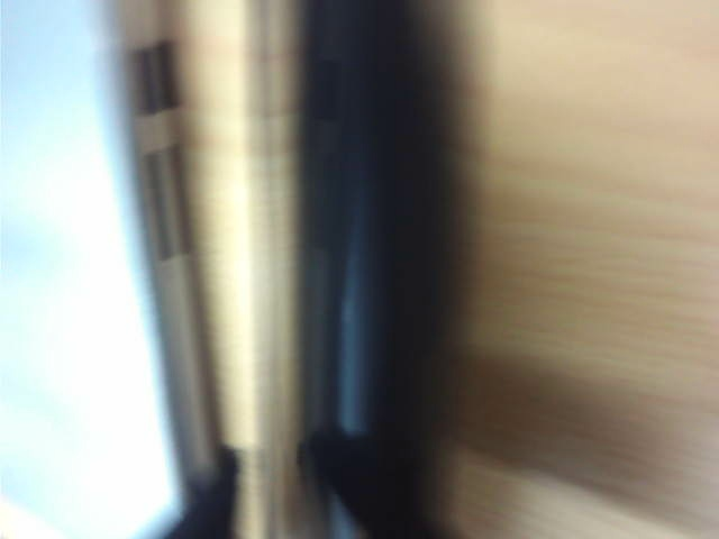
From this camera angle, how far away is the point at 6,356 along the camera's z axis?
0.581 feet

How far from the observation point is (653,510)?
97 millimetres

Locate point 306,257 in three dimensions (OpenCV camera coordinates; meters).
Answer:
(-0.014, -0.002, 0.123)

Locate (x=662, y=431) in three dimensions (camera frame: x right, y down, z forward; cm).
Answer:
(5.3, 2.9, 9.2)

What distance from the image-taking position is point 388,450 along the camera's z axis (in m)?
0.126

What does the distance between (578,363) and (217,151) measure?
0.095m

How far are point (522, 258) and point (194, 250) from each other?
8.6 centimetres

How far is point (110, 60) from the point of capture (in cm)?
11.6

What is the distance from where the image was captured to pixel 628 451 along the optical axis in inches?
3.79

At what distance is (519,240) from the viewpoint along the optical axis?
9.5 centimetres

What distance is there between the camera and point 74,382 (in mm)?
157

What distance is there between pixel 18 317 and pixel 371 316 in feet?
0.394

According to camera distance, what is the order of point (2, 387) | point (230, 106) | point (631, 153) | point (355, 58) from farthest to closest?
1. point (2, 387)
2. point (230, 106)
3. point (355, 58)
4. point (631, 153)

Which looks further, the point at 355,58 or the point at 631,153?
the point at 355,58

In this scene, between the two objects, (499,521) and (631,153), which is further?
(499,521)

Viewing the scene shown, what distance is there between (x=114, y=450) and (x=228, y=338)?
0.190 ft

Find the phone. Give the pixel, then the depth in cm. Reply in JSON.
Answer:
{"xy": [378, 257], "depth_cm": 11.4}

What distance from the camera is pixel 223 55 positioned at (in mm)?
117
